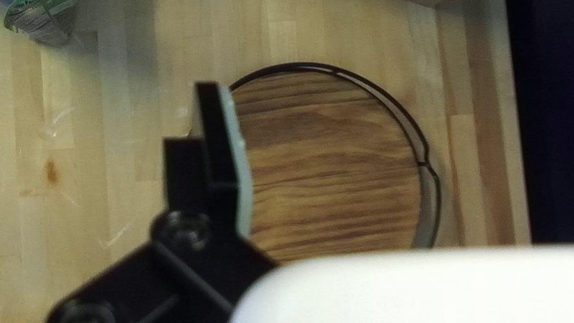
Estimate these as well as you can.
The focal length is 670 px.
How far is the surface at 254,107 from me, looking through this camera? Reply in plain English.
Answer: Maybe 0.630 meters.
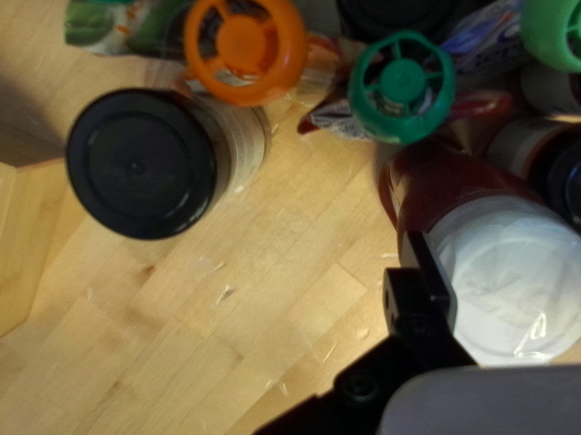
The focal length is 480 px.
How far is the orange-capped pouch at 244,45 from me, looking through this camera? Reply in plain English.
Answer: Maybe 0.125 meters.
